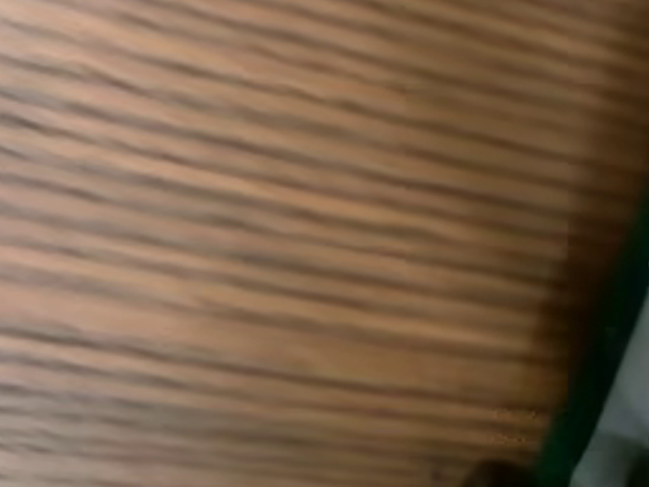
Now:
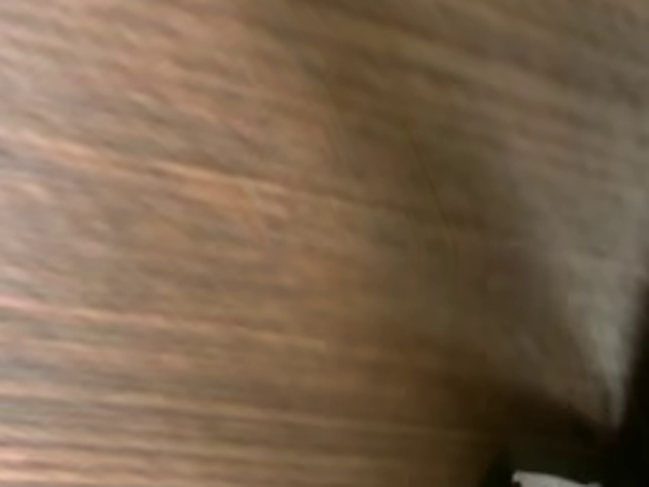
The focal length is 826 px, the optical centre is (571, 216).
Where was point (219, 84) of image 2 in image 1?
out of view
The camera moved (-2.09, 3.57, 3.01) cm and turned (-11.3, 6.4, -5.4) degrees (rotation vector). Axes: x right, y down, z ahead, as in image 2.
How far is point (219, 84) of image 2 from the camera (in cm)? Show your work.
In image 1: out of view, so can't triangulate
Depth ≈ 6.8 cm
